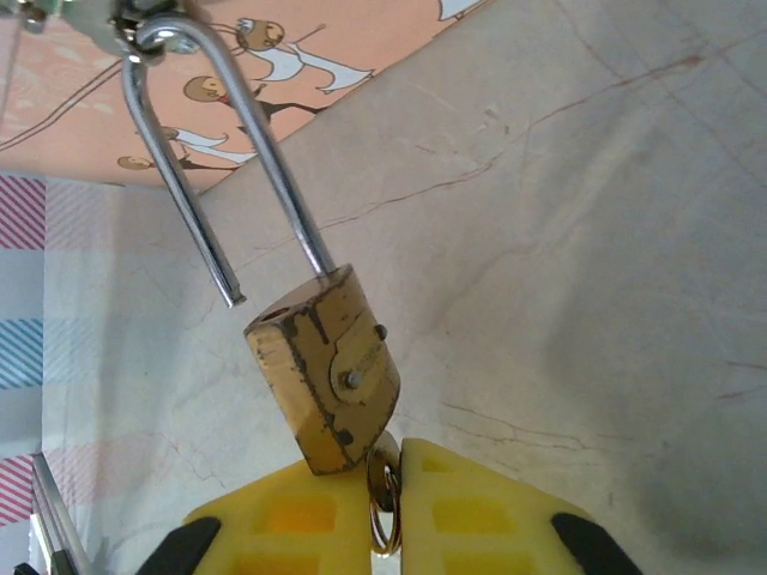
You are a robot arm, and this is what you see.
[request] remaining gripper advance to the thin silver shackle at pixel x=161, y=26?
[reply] About 2.5cm.
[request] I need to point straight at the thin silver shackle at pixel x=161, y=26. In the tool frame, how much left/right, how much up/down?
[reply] Left 3.9cm, up 7.8cm.
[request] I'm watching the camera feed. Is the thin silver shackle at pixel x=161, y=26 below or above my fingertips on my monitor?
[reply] Above.
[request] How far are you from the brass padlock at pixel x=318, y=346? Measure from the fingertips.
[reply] About 3.5cm.
